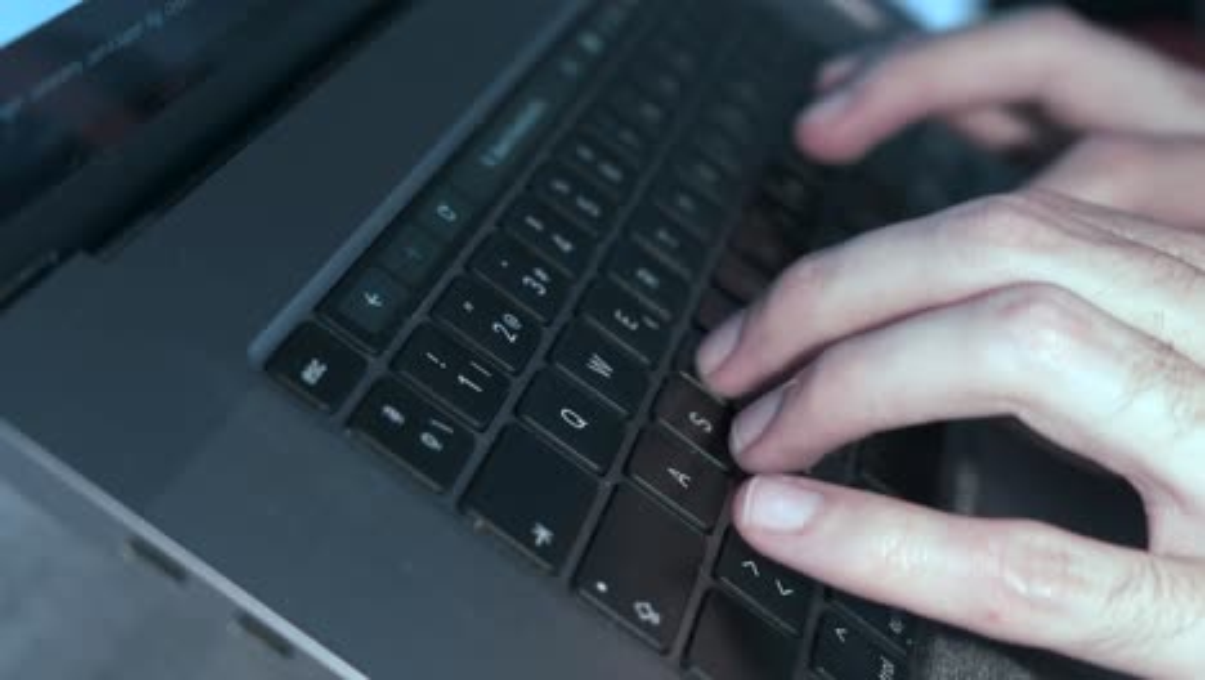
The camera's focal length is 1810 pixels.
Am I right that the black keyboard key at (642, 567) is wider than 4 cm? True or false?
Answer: False
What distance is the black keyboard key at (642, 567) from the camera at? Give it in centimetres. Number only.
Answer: 28.2
